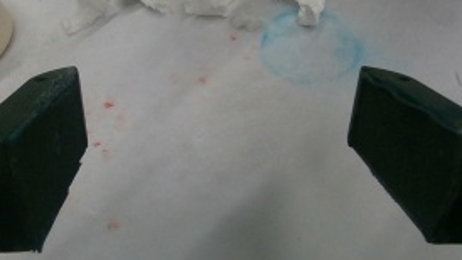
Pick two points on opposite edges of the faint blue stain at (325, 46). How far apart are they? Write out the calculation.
Physical size ~ 4.6 cm
Edge pixels: (262, 46), (363, 46)
Size in the image = 363 - 262 = 101 px
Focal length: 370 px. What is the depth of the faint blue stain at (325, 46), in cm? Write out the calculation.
Distance from the camera = focal length * physical size / size in the image = 370 * 4.6 / 101 = 16.9 cm
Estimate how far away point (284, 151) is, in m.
0.14
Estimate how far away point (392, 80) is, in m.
0.09
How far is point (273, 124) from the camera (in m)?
0.15
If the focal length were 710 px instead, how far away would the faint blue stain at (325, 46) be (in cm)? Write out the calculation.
Distance from the camera = focal length * physical size / size in the image = 710 * 4.6 / 101 = 32.3 cm
